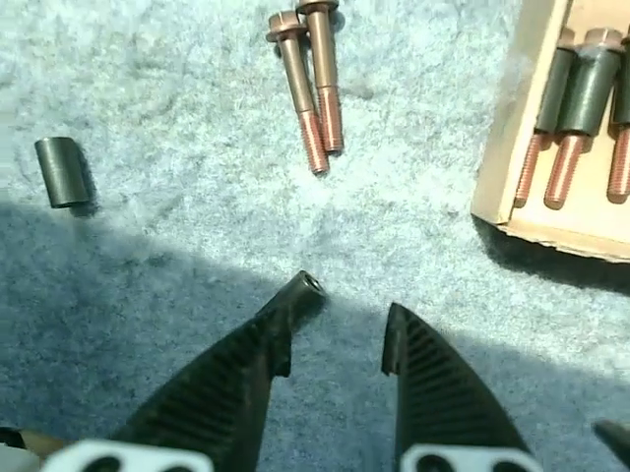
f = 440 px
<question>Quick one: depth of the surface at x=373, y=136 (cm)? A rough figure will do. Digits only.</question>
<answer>22</answer>
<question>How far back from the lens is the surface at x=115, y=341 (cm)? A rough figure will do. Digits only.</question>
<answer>24</answer>
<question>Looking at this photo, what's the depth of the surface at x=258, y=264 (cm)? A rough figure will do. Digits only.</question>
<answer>23</answer>
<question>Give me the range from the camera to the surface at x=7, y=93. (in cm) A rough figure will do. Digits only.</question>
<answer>24</answer>
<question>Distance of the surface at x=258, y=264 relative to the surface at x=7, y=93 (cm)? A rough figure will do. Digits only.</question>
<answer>16</answer>
